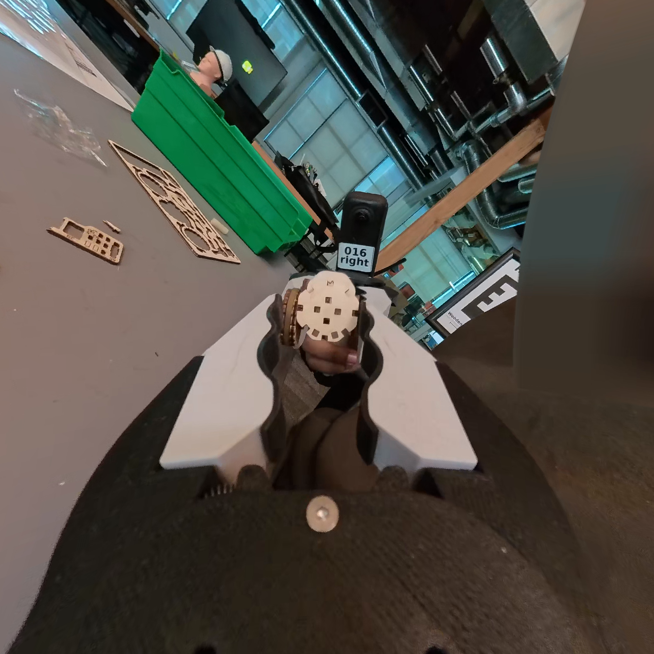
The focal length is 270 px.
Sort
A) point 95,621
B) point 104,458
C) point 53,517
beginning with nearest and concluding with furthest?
point 95,621
point 104,458
point 53,517

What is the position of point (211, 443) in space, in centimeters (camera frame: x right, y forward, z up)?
(-2.8, 6.6, -2.8)

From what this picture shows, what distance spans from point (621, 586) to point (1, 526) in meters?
0.227

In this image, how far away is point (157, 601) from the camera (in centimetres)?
4.1

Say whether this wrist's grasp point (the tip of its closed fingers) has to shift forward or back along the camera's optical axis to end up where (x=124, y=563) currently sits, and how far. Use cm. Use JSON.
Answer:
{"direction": "back", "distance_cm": 10.8}

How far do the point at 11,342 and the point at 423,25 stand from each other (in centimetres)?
504.0

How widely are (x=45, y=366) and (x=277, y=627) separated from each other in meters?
0.147

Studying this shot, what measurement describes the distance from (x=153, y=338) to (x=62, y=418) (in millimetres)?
72

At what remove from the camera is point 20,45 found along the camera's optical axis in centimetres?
28.9

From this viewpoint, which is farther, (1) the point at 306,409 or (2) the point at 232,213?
(2) the point at 232,213

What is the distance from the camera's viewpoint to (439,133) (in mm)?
3959

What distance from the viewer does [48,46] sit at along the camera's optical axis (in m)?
0.343

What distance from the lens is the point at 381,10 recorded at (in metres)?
3.469

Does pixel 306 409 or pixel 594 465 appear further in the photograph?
pixel 306 409

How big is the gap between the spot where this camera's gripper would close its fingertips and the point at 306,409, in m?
0.182

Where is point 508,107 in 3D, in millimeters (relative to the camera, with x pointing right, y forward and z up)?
(1603, 2421, 1940)

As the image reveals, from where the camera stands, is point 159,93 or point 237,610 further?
point 159,93

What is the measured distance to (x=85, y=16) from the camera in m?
2.739

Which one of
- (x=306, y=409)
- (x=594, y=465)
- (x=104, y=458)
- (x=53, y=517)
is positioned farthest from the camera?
(x=306, y=409)

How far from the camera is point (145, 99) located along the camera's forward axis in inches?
15.60

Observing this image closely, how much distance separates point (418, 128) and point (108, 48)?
4.095 m

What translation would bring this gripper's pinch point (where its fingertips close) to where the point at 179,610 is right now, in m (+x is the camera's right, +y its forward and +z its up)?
(-0.021, -0.113, -0.055)

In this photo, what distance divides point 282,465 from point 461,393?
192 millimetres

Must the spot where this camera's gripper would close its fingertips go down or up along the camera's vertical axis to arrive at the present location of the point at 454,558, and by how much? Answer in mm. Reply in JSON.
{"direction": "down", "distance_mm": 52}

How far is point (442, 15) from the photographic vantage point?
2990 mm

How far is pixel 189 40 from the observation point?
4743 millimetres

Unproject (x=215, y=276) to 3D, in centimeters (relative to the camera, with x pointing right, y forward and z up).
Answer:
(-12.3, 30.3, 5.6)
